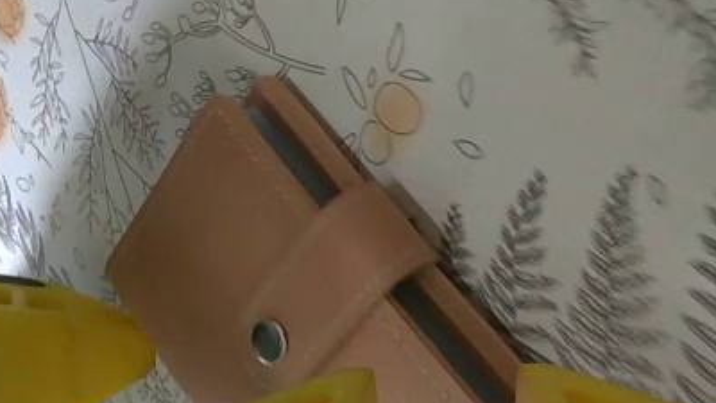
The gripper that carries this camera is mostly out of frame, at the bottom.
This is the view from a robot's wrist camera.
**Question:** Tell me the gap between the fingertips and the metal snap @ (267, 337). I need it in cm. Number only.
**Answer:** 6.6

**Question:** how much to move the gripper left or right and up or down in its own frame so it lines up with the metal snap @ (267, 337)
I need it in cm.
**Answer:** left by 3.7 / down by 3.0

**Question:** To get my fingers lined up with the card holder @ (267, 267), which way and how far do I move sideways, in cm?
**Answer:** left by 3.8

